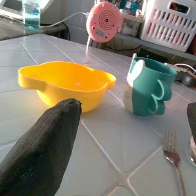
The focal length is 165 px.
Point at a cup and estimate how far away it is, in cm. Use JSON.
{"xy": [147, 88], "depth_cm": 26.6}
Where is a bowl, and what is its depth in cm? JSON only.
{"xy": [68, 84], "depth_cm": 30.1}
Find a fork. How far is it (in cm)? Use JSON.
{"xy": [172, 152], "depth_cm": 23.6}
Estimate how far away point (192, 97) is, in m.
0.491
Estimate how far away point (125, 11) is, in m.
0.837
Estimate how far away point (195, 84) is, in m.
0.578
